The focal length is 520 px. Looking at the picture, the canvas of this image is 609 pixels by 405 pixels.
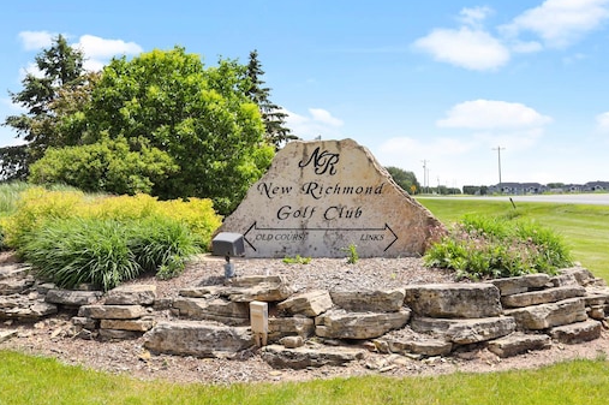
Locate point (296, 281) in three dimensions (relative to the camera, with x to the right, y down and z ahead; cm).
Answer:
(-11, 106, 704)

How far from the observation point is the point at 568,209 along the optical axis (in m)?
30.5

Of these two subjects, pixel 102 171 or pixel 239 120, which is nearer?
pixel 102 171

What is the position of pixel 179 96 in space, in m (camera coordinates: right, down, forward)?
(-4.49, -3.82, 18.89)

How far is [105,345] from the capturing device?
6722 mm

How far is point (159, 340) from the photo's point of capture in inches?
256

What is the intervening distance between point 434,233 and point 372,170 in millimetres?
1446

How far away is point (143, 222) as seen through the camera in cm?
838

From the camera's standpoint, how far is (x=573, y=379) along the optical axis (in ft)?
17.7

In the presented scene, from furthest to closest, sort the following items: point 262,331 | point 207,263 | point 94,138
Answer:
point 94,138
point 207,263
point 262,331

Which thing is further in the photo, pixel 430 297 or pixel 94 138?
pixel 94 138

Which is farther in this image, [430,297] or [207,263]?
[207,263]

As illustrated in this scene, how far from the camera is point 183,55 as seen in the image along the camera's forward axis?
20.4 metres

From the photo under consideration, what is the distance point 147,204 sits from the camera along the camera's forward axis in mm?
9576

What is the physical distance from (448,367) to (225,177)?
1397 centimetres

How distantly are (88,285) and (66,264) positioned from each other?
511 millimetres

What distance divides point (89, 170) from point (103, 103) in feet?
13.6

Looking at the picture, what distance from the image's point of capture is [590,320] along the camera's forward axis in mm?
7085

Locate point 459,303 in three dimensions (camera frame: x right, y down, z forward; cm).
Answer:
(190, 123, 637)

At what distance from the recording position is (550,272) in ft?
24.4

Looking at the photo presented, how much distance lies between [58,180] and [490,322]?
44.1 feet

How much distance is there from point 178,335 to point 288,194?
319cm

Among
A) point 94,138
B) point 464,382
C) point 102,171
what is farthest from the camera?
point 94,138
